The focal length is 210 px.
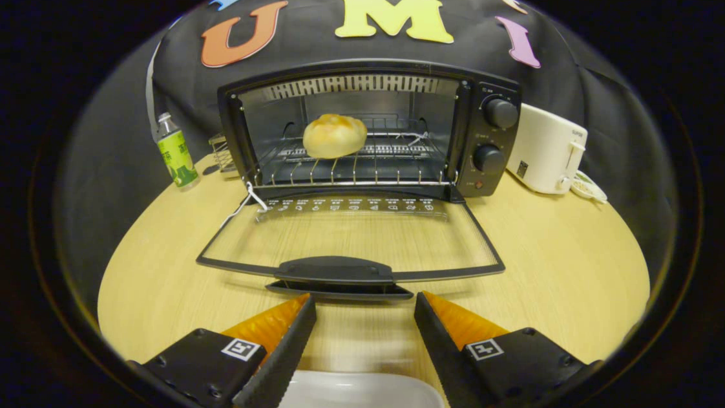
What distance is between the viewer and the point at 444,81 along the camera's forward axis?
16.2 centimetres

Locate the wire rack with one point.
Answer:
(349,157)

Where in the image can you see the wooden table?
[562, 264]

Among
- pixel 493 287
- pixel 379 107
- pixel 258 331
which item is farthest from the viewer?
pixel 379 107

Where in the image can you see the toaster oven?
(368, 132)

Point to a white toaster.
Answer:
(546, 149)

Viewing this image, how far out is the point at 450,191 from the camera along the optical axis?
0.777 feet

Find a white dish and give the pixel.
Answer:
[355, 407]

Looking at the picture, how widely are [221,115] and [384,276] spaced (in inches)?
9.85

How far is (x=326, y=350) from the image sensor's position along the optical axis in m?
0.115

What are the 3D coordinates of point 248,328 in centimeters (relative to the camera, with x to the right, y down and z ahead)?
(-6.3, 7.5, 8.3)

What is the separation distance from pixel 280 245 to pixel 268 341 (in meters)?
0.140

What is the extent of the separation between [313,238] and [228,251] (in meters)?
0.104

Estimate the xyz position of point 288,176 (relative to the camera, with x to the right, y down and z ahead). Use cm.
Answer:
(-9.7, -4.3, 26.4)

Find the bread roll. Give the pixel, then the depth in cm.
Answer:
(335, 136), 20.7 cm

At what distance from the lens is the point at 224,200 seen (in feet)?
0.945

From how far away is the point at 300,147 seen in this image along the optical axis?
0.329 meters

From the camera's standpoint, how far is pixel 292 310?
11.2 centimetres

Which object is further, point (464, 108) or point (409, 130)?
point (409, 130)

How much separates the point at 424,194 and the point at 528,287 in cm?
17.3

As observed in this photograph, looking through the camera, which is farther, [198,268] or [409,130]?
[409,130]

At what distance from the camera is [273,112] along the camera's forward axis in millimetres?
268

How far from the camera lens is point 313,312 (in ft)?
0.414
